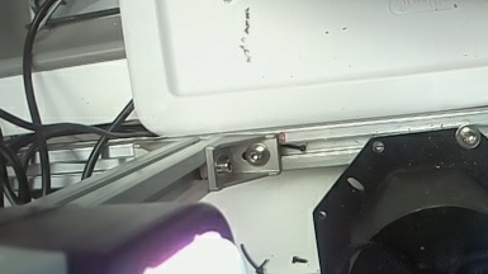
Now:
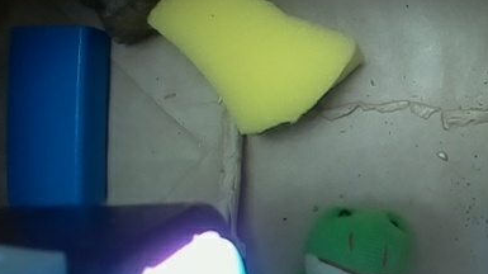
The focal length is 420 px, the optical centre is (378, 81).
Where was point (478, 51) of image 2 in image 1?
out of view
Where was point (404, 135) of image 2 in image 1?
out of view
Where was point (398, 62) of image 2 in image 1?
out of view
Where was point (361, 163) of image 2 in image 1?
out of view
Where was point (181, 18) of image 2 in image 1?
out of view
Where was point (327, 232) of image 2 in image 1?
out of view
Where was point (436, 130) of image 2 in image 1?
out of view
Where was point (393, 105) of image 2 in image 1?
out of view
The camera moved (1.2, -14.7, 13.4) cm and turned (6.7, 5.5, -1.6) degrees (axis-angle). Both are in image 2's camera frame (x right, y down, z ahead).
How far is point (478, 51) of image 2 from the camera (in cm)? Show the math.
In image 1: out of view, so can't triangulate
Depth ≈ 16.2 cm
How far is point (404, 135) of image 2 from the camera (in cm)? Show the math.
In image 1: out of view, so can't triangulate
Depth ≈ 16.0 cm
